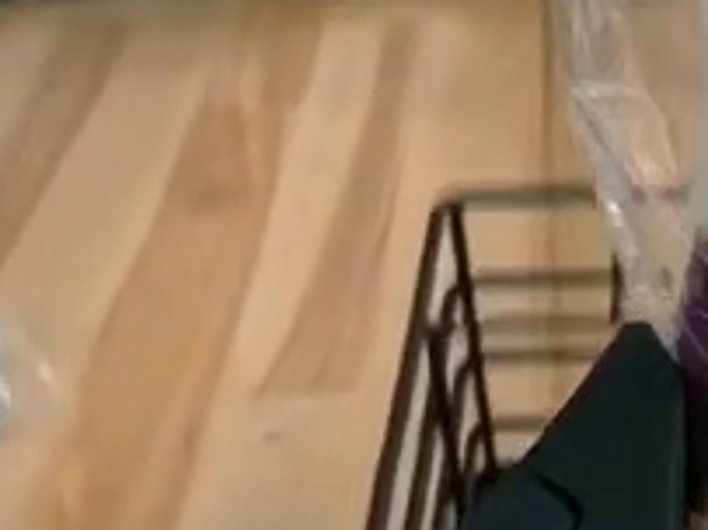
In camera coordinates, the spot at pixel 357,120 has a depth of 18 inches.
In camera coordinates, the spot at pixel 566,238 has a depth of 15 inches.
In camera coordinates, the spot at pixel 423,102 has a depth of 18 inches.
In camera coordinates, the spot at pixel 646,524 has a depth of 3 inches.
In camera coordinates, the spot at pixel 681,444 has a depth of 3 inches.
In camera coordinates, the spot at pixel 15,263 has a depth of 16 inches.
